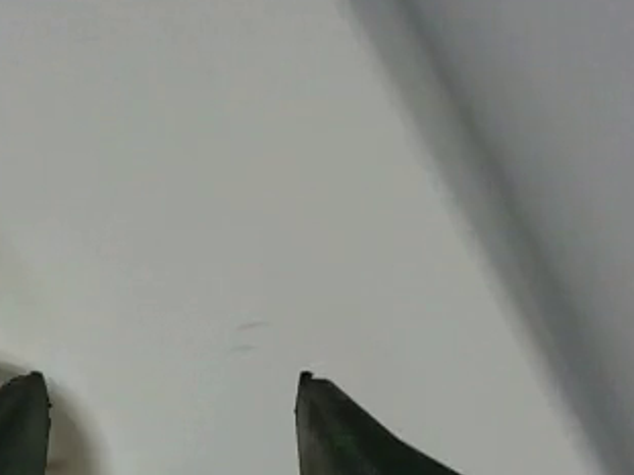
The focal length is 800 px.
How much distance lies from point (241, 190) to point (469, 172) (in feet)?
0.751

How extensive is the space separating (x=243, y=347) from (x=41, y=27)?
0.795 feet

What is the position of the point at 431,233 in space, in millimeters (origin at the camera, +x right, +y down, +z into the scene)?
(89, -2, 657)

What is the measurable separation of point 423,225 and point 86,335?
0.294 m

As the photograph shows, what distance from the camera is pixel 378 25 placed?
61.7 centimetres

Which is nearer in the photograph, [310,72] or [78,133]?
[78,133]

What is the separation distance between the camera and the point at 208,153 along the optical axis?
523mm

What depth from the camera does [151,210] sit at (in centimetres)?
49.6

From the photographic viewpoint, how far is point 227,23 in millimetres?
530

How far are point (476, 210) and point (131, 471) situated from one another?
1.188 feet

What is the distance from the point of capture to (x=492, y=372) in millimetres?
710

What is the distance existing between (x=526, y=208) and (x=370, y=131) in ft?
0.658

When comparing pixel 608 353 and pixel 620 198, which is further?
pixel 608 353

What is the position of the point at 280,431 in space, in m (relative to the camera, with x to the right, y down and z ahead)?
(-0.027, 0.138, 0.564)

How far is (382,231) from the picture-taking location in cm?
62.3

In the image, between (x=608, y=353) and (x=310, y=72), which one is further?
(x=608, y=353)

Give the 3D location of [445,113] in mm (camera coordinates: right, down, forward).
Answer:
(100, -98, 667)

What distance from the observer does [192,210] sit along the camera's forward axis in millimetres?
515

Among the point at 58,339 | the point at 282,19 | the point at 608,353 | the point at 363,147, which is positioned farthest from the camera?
the point at 608,353

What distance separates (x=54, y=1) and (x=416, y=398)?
0.404 meters

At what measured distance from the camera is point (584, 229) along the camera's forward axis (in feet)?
2.348

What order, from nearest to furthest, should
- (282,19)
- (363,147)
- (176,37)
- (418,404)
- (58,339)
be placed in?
(58,339) < (176,37) < (282,19) < (363,147) < (418,404)

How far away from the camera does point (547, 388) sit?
2.494 feet
